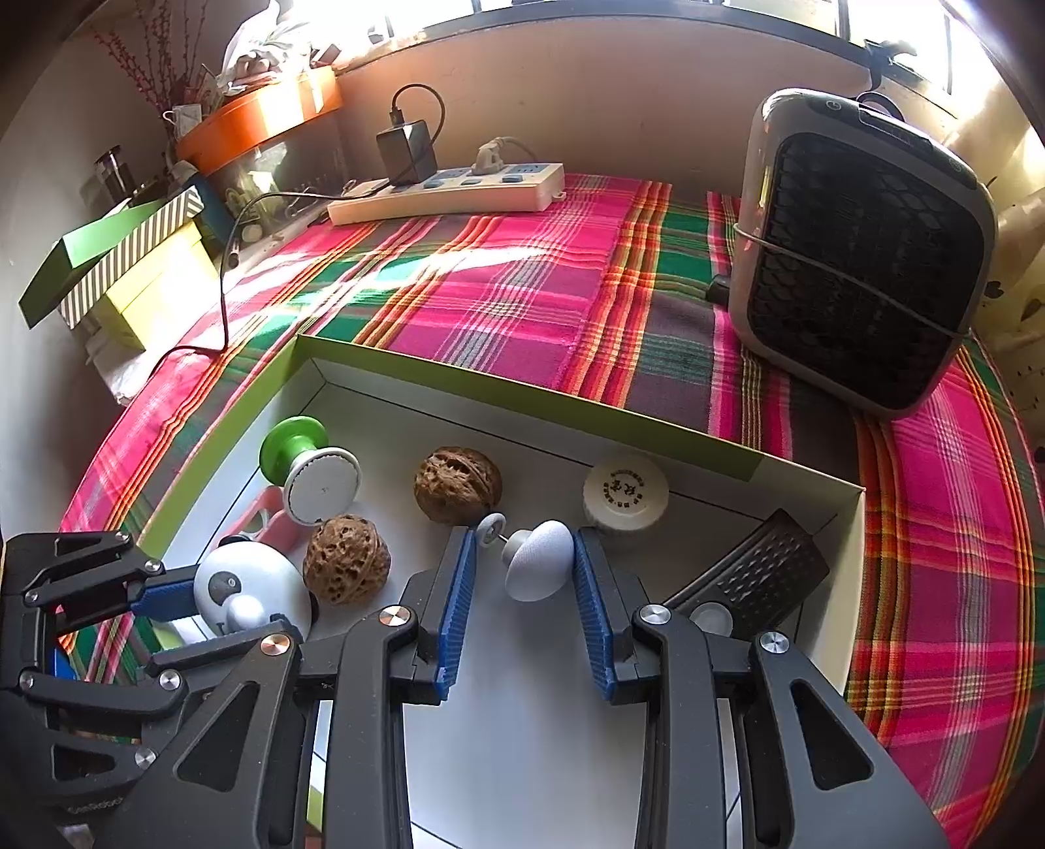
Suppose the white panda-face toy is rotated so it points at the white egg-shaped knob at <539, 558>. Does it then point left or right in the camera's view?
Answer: right
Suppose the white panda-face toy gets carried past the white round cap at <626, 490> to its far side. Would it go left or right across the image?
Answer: right
